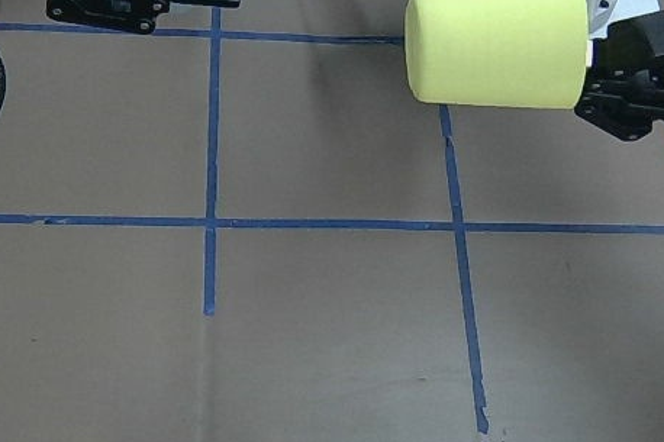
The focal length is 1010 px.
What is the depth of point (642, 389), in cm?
90.3
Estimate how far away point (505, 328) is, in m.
0.931
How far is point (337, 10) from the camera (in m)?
1.106
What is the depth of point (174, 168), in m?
0.995
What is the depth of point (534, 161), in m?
1.029
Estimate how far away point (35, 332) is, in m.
0.904
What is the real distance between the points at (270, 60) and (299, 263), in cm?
26.0
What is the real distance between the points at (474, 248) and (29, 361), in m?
0.429
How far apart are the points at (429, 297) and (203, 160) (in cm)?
26.2
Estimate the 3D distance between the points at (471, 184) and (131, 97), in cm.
35.8
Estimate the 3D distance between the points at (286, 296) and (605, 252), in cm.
31.3
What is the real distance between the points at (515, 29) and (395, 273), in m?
0.455
